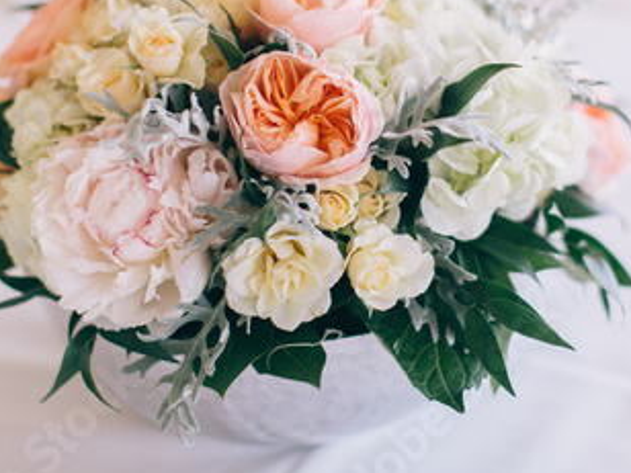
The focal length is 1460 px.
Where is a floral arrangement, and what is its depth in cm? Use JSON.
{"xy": [287, 148], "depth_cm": 66.8}
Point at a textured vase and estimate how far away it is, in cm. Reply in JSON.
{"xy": [285, 400], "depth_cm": 74.0}
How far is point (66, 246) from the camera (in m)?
0.685
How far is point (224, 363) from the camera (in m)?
0.705
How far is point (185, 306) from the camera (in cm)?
68.2
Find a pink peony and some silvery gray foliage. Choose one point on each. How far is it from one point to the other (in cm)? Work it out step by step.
Pink peony: at (125, 226), depth ~ 67.5 cm
Silvery gray foliage: at (191, 363), depth ~ 68.5 cm
Gap across the image ~ 7.1 cm
Depth gap = 68.5 - 67.5 = 1.0 cm
Straight-line distance = sqrt(gap across the image**2 + depth gap**2) = sqrt(7.1**2 + 1.0**2) = 7.2 cm
